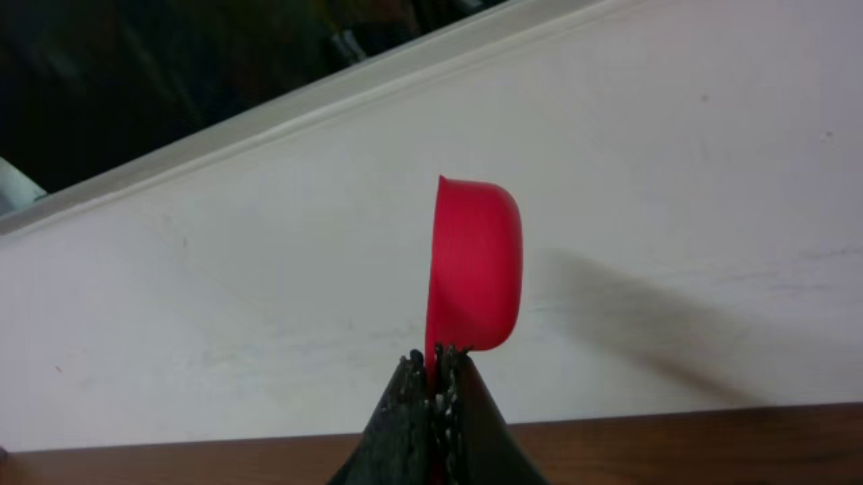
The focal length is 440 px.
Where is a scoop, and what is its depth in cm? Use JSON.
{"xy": [475, 282], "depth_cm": 10.4}
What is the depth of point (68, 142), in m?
1.24
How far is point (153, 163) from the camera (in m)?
0.43
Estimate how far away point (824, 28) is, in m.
0.24
